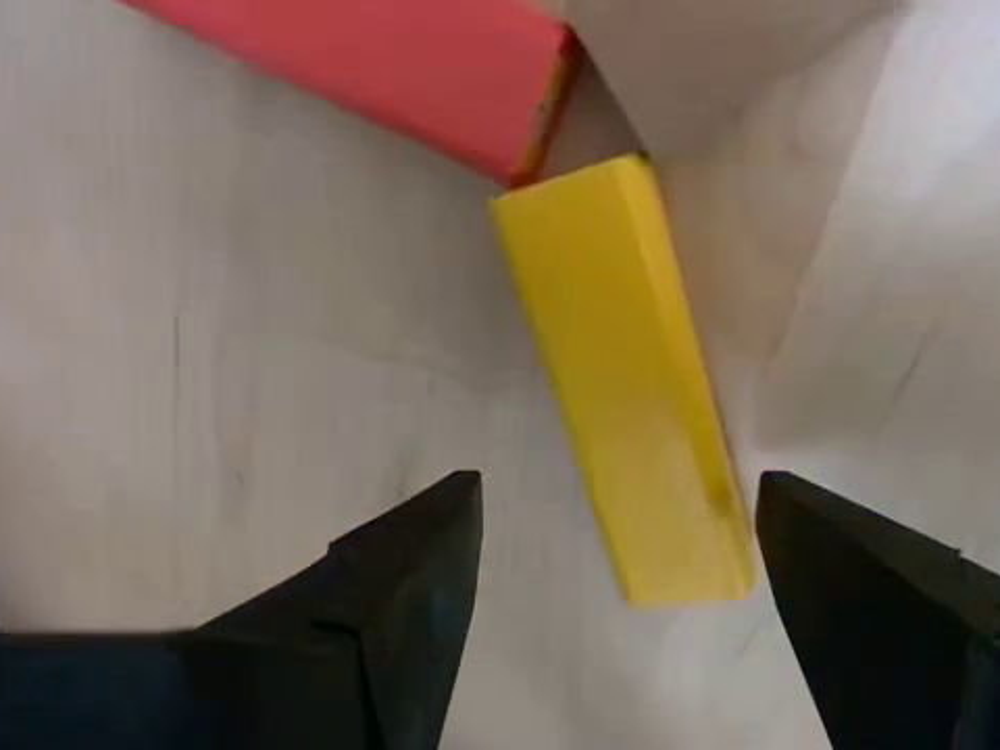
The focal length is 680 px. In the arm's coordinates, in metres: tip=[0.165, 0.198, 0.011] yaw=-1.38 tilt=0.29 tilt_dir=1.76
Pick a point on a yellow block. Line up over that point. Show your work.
Yellow block: at (623, 376)
Going straight down, the gripper lands at: (629, 493)
Offset right in the picture ≈ -0.001 m
Offset up in the picture ≈ 0.021 m
Picture right, in the arm's axes = (cos(yaw), sin(yaw)) = (cos(-1.38), sin(-1.38)) = (0.190, -0.982)
Picture up, in the arm's axes = (-sin(yaw), cos(yaw)) = (0.982, 0.190)
Move = offset right × picture right + offset up × picture up = -0.001 × (0.190, -0.982) + 0.021 × (0.982, 0.190) = (0.020, 0.005) m
Target = tip + move = (0.165, 0.198) + (0.020, 0.005) = (0.185, 0.203) m
Distance to move = √(0.020² + 0.005²) = 0.021 m
Already lined up (within 0.02 m)? 0.021 ≥ 0.02, so no
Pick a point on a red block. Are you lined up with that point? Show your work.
Red block: at (376, 65)
Going straight down, the gripper lands at: (629, 493)
Offset right in the picture ≈ -0.039 m
Offset up in the picture ≈ 0.065 m
Picture right, in the arm's axes = (cos(yaw), sin(yaw)) = (cos(-1.38), sin(-1.38)) = (0.190, -0.982)
Picture up, in the arm's axes = (-sin(yaw), cos(yaw)) = (0.982, 0.190)
Move = offset right × picture right + offset up × picture up = -0.039 × (0.190, -0.982) + 0.065 × (0.982, 0.190) = (0.056, 0.051) m
Target = tip + move = (0.165, 0.198) + (0.056, 0.051) = (0.221, 0.249) m
Distance to move = √(0.056² + 0.051²) = 0.076 m
Lined up (within 0.02 m)? 0.076 ≥ 0.02, so no
